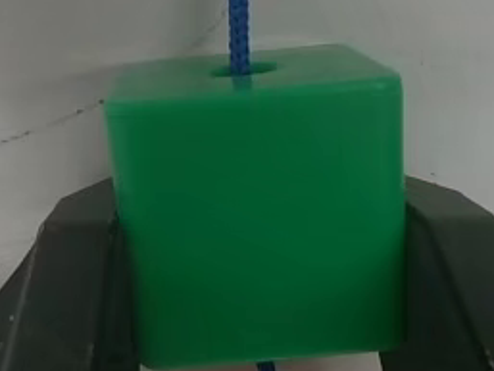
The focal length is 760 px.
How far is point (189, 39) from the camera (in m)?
0.101
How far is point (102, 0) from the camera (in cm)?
10.1
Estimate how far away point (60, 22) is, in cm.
10.2
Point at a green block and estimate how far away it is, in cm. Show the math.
Pixel: (258, 183)
Endpoints: (119, 218), (402, 193)
Size in the image = √((402 − 119)² + (218 − 193)²) = 284 px
Real size ≈ 2.9 cm
Depth = focal length × real size ÷ size in the image = 760 × 2.9 ÷ 284 = 7.8 cm
